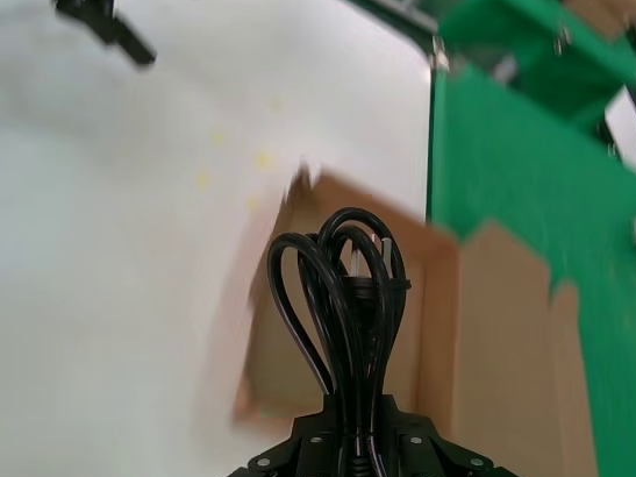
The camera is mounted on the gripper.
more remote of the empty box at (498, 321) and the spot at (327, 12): the spot at (327, 12)
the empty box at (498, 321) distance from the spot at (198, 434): 31.1 centimetres
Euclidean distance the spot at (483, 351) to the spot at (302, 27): 46.2 centimetres
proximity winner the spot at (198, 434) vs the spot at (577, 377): the spot at (198, 434)
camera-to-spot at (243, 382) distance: 36.8 centimetres
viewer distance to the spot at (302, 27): 60.8 centimetres
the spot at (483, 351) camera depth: 43.3 centimetres
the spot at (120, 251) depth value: 37.4 centimetres
